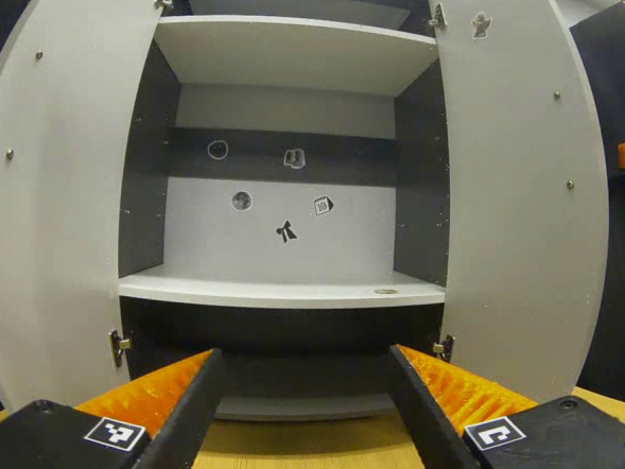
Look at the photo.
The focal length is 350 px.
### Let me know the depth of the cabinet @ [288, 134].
65.6 cm.

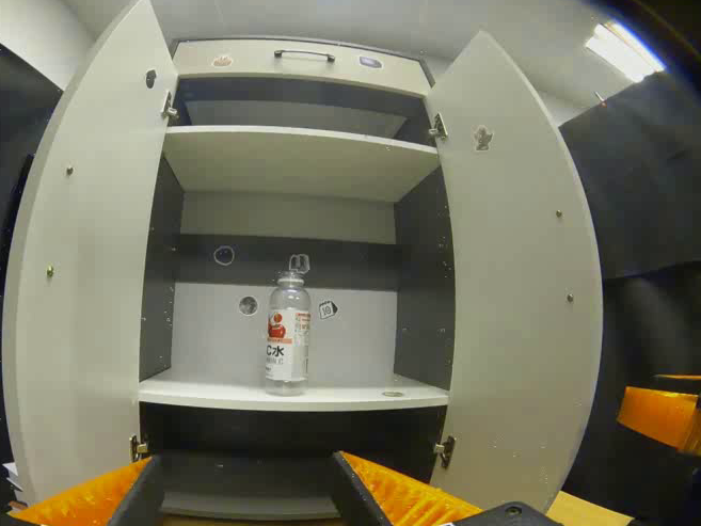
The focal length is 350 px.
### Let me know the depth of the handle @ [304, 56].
52.4 cm.

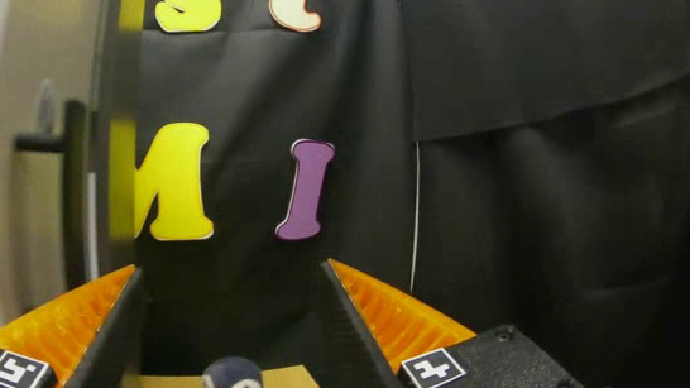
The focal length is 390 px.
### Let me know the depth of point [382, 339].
10.9 cm.

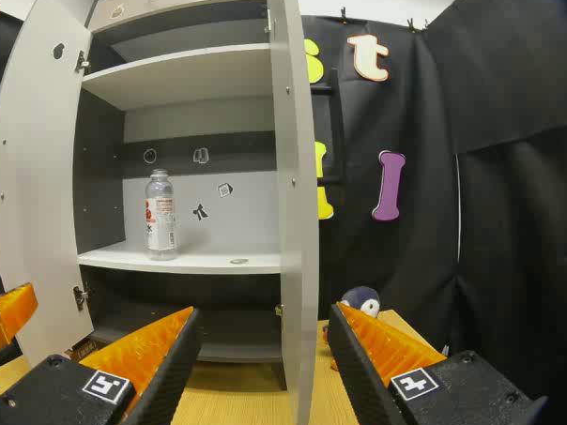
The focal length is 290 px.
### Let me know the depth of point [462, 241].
96.1 cm.

